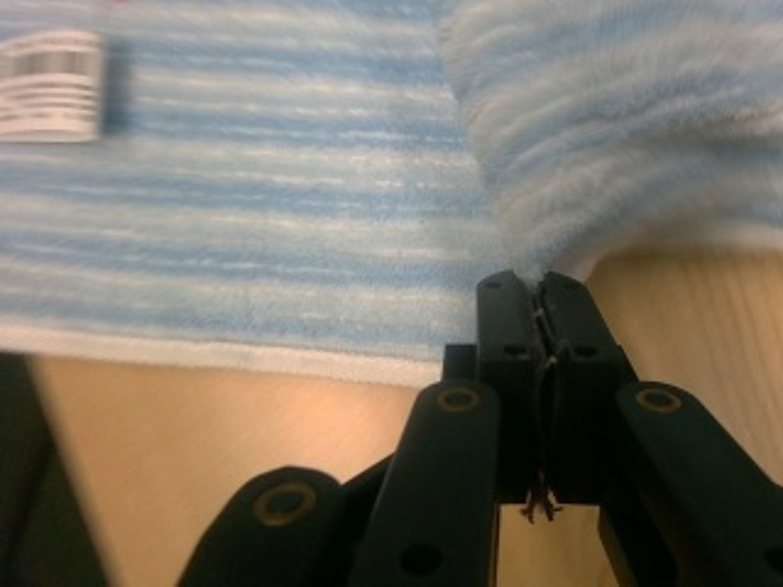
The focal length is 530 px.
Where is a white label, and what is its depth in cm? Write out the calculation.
Position in the image: (37, 72)
Opposite edges: (35, 35), (35, 140)
Span in pixels = 140 - 35 = 105 px
True span ≈ 3.0 cm
Distance from the camera = focal length * true span / span in pixels = 530 * 3.0 / 105 = 15.1 cm
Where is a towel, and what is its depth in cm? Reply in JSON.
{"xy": [360, 152], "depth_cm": 14.3}
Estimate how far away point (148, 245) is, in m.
0.148
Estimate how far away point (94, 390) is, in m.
0.146
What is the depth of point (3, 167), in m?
0.149
